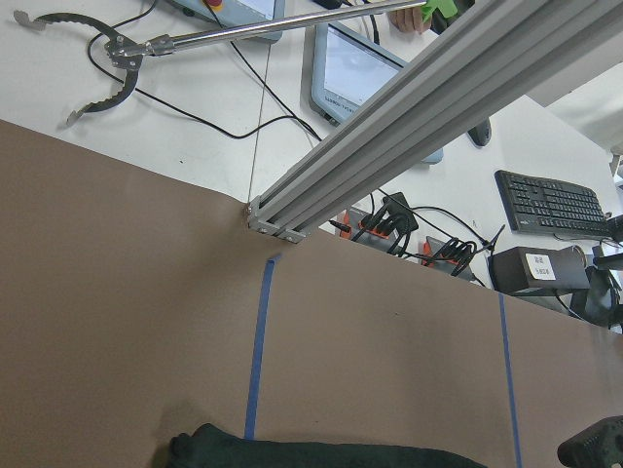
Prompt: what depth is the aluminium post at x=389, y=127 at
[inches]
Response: 13.3 in

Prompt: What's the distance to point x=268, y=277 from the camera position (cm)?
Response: 48.5 cm

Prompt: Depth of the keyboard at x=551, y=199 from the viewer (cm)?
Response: 109.4 cm

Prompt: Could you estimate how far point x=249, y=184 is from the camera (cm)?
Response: 64.6 cm

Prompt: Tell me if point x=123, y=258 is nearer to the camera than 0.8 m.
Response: yes

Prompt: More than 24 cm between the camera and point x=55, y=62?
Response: yes

